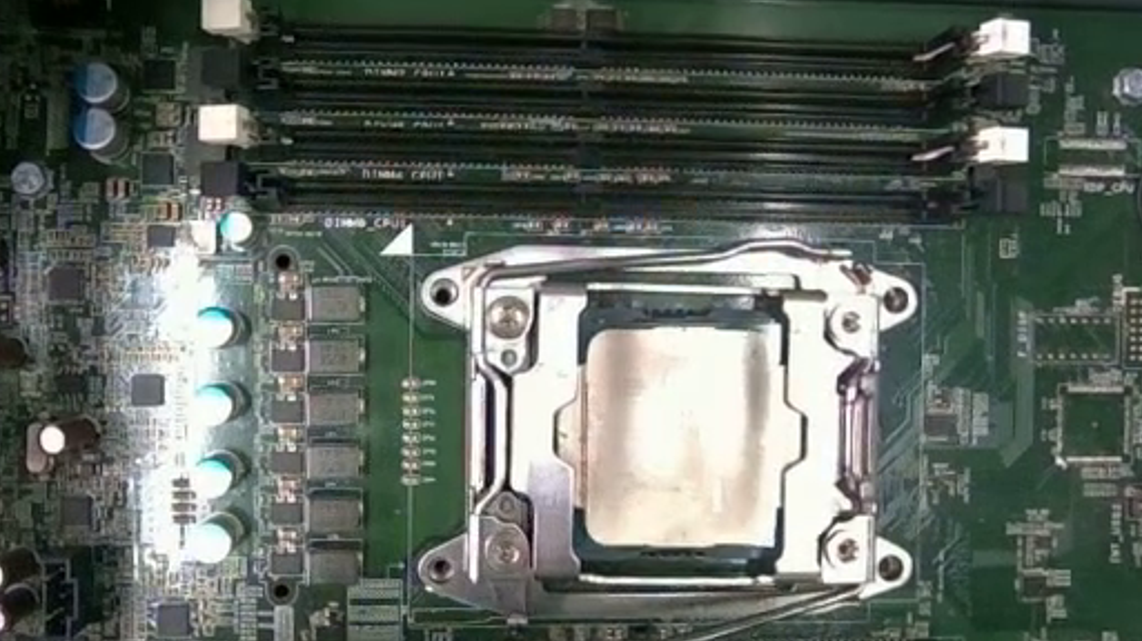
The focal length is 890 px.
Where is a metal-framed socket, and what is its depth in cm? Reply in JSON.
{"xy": [499, 450], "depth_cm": 17.7}
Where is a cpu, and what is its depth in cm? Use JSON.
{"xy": [680, 435], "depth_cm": 17.6}
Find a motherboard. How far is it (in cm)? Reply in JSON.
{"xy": [43, 163], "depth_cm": 17.7}
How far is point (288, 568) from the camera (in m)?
0.18
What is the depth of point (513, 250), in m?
0.18
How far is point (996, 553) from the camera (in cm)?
18.8
